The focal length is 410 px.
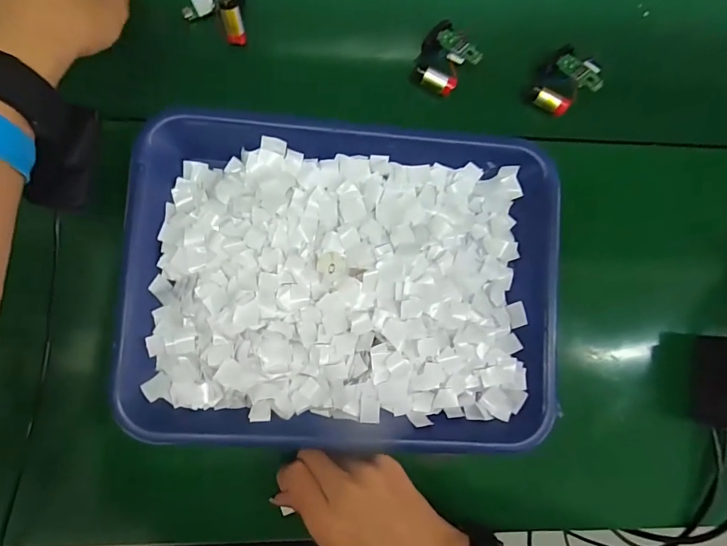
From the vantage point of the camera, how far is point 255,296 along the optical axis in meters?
0.32

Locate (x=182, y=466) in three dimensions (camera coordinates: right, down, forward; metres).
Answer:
(-0.217, 0.231, 0.475)

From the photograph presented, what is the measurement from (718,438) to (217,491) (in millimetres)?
512

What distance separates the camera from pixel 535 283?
34.9 cm

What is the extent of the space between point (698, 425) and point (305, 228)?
15.28 inches

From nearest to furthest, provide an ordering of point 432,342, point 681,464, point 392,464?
1. point 392,464
2. point 432,342
3. point 681,464

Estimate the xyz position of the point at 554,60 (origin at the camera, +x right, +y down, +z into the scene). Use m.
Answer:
(0.168, -0.188, 0.380)

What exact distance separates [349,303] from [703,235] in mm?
552

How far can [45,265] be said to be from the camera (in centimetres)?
38.2

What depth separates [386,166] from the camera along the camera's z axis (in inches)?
13.76

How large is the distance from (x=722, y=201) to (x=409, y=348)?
51.1cm

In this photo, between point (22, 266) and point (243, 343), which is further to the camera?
point (22, 266)

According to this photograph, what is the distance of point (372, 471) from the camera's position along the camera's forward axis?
28.6cm

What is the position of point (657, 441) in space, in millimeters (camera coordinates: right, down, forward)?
(287, 166, 416)

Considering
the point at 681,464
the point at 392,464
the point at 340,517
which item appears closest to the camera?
the point at 340,517

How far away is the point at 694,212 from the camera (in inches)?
24.05

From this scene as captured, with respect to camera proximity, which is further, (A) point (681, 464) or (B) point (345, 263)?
(A) point (681, 464)

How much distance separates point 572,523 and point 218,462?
0.41 meters

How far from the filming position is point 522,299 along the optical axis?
1.159 ft

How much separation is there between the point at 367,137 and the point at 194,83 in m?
0.22

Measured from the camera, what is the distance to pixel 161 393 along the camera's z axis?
305 mm

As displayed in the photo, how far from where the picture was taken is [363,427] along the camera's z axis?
1.038 ft

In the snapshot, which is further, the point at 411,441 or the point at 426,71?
the point at 426,71
